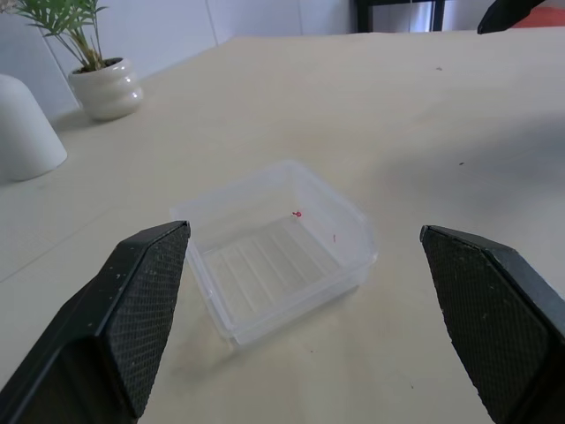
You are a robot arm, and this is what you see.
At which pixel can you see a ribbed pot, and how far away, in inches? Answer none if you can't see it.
(109, 87), 22 inches
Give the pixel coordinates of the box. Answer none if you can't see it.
(282, 256)
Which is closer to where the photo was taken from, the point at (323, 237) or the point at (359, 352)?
The point at (359, 352)
